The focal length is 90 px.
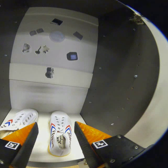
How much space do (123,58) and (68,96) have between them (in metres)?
0.267

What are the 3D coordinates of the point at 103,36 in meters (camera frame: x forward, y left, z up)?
(0.303, -0.102, 0.227)

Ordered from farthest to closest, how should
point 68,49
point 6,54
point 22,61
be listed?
point 68,49, point 22,61, point 6,54

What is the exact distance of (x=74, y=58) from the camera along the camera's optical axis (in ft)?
1.061

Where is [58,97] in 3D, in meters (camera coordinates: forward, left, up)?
(0.335, 0.104, -0.065)

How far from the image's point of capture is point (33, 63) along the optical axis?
26.3cm

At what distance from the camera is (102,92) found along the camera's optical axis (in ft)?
0.936

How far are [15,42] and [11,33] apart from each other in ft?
0.189

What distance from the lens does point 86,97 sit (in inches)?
14.82

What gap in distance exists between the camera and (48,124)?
25.6 cm

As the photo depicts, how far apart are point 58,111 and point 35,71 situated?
0.703ft

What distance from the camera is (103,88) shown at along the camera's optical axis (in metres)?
0.289

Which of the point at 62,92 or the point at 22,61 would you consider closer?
the point at 22,61

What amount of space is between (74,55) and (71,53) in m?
0.015

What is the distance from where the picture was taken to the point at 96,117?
0.918 ft

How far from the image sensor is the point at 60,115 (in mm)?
301

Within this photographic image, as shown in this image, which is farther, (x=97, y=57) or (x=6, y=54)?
(x=97, y=57)

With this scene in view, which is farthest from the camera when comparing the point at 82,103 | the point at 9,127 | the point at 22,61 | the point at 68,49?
the point at 82,103

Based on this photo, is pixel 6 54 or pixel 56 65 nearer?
pixel 6 54

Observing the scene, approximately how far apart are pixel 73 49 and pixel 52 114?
305mm

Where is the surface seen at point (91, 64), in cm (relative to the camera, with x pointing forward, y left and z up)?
(35.5, -3.4, 9.4)

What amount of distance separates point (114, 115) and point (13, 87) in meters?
0.369

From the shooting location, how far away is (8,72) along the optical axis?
0.212m
